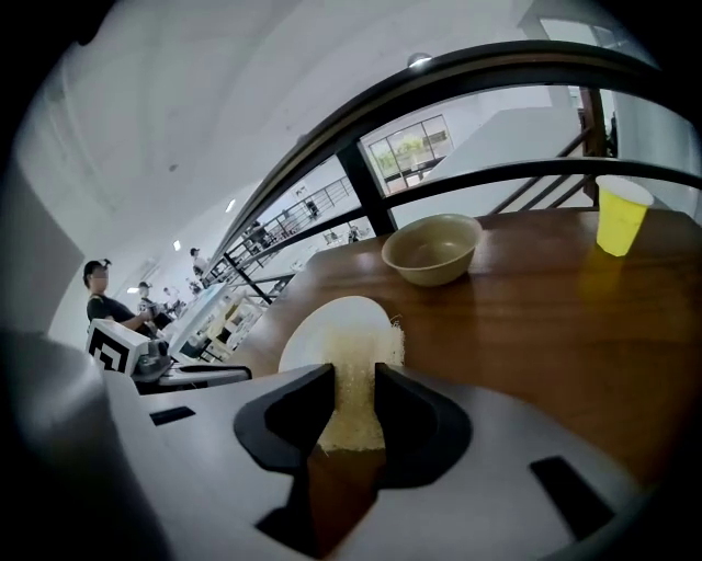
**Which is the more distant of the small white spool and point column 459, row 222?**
I can't find the small white spool in this picture.

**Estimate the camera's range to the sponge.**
About 0.104 metres from the camera.

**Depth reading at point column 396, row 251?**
0.217 metres, roughly.

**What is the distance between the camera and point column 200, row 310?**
1.126 metres.

